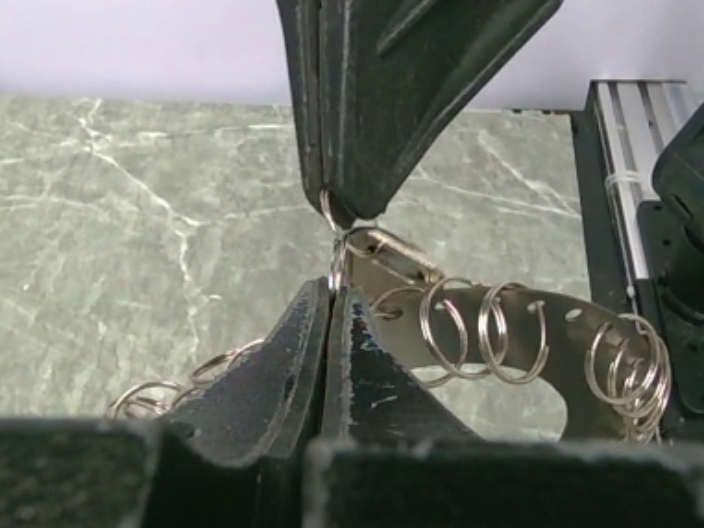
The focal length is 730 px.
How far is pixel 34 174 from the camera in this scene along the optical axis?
0.672 m

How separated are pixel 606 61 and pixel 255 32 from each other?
35.7 cm

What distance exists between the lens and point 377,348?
0.109 meters

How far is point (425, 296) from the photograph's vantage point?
0.155 m

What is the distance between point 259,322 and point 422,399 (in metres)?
0.449

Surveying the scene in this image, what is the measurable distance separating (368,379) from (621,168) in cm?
58.3

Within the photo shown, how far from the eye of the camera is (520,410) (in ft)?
1.533

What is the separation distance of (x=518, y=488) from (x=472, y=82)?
147 mm

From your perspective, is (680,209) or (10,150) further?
(10,150)

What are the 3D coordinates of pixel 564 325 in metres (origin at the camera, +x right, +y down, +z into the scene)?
(0.046, 0.013, 0.158)

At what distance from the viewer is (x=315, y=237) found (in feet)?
1.938

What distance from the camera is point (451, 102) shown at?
16.5 cm

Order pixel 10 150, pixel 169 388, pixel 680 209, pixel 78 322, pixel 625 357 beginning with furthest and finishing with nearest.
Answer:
pixel 10 150, pixel 78 322, pixel 169 388, pixel 680 209, pixel 625 357

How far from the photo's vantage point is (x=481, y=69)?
169 mm

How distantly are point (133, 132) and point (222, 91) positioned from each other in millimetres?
123

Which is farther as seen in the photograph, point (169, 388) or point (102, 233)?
point (102, 233)

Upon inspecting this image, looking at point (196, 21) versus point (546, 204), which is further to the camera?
point (196, 21)

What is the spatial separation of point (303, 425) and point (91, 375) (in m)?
0.465

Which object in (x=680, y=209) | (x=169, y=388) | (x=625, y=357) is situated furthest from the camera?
(x=169, y=388)

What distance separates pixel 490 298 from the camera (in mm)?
156

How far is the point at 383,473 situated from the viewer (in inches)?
1.29

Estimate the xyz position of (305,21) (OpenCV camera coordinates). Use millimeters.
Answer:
(-10, -53, 155)

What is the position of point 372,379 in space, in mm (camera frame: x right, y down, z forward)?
(3, 15, 96)
